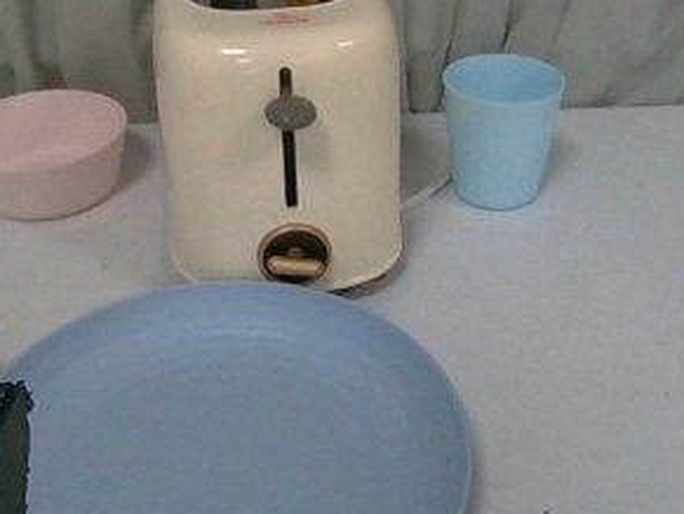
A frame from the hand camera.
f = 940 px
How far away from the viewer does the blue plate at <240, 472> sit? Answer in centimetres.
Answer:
43.5 cm
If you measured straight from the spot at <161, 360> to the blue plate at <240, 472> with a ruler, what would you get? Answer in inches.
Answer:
3.4 in
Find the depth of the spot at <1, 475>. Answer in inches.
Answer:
3.7 in
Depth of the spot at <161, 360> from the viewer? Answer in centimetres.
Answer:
49.1 cm
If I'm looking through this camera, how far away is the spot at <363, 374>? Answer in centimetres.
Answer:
47.7 cm
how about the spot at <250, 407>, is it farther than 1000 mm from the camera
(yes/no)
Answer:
no
